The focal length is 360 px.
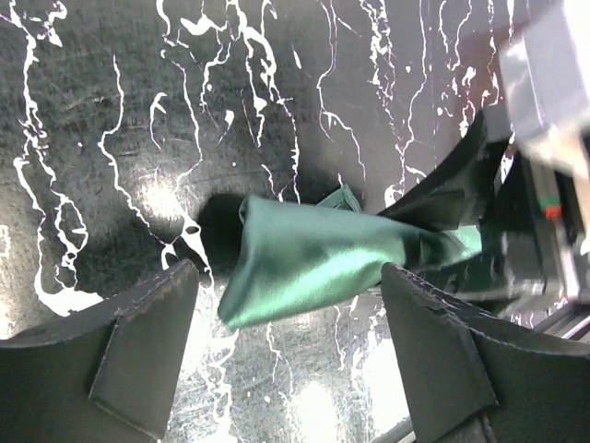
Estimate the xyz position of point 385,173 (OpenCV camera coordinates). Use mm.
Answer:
(67, -39, 271)

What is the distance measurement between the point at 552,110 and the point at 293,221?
0.358 ft

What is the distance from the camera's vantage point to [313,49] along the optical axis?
0.227 meters

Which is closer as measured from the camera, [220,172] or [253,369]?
[220,172]

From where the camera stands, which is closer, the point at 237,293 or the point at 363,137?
the point at 237,293

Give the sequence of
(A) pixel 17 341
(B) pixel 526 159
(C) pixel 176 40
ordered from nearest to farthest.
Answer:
(A) pixel 17 341
(B) pixel 526 159
(C) pixel 176 40

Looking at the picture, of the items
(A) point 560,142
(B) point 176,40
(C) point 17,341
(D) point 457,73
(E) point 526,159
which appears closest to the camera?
(C) point 17,341

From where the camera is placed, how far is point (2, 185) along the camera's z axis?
149 millimetres

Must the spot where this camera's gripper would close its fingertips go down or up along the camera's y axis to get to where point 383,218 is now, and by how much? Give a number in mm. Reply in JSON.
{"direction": "up", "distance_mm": 23}

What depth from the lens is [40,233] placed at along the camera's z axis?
157mm

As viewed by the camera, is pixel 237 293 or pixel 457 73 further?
pixel 457 73

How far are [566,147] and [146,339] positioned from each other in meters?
0.125

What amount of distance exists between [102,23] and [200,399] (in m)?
0.200

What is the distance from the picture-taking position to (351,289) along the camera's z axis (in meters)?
0.191

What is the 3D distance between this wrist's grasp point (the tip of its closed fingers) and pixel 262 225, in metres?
0.029

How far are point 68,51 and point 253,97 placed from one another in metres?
0.091

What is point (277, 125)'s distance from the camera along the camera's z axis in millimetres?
217

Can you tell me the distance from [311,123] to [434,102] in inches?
5.05

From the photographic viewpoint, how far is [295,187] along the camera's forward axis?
228 mm

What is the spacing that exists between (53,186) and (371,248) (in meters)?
0.154

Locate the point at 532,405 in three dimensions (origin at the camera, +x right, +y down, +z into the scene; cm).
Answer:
(4.0, 3.1, 6.0)

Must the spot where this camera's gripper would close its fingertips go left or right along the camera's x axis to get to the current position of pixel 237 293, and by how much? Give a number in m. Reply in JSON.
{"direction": "left", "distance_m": 0.024}

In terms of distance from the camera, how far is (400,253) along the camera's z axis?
8.00 inches

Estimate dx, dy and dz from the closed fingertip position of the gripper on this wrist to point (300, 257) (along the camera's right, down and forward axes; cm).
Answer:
(0.4, -0.4, 2.0)

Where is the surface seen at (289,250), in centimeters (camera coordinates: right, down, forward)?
(-0.3, 1.2, 16.8)

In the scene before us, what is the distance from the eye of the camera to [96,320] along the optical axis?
3.27 inches

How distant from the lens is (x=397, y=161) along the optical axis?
10.88 inches
